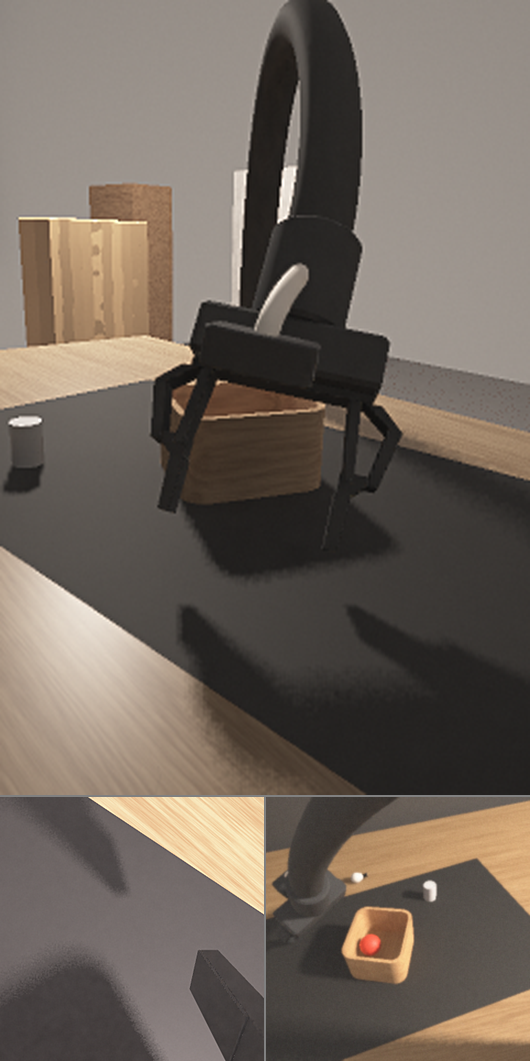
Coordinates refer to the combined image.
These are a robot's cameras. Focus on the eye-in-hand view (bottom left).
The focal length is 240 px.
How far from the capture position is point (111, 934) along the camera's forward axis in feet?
0.433

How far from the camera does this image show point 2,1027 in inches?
4.42

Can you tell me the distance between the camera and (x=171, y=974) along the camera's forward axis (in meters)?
0.139

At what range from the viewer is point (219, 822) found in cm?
15.8

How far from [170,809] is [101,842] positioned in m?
0.049

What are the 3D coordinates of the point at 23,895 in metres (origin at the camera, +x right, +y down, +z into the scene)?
(-0.056, -0.017, 0.121)

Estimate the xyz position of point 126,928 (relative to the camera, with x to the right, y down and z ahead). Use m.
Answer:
(-0.003, 0.000, 0.135)

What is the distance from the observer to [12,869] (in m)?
0.121

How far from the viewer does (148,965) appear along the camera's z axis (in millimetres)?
136

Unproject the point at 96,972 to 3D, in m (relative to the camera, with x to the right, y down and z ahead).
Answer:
(-0.019, 0.023, 0.128)

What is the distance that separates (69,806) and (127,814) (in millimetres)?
33

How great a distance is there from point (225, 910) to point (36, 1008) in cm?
12.0

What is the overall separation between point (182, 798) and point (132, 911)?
0.255 ft

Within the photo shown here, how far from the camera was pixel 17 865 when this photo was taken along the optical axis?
0.122m

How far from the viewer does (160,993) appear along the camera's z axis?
0.136m

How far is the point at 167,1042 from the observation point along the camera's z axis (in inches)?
5.30
